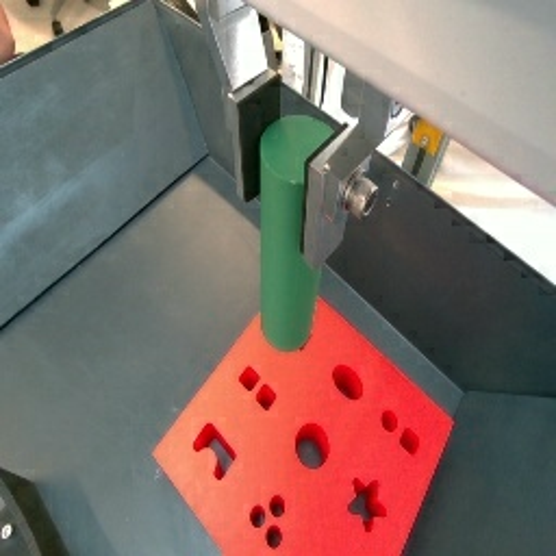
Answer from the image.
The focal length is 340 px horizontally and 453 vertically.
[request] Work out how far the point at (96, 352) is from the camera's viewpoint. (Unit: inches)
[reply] That's 17.6 in.
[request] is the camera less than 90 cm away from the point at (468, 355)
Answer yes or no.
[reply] yes
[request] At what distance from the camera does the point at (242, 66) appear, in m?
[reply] It's about 0.127 m away.
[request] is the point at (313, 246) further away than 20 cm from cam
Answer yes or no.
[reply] no
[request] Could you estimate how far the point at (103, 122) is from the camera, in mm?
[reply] Roughly 519 mm from the viewpoint.
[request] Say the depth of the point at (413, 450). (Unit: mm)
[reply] Roughly 364 mm from the viewpoint.
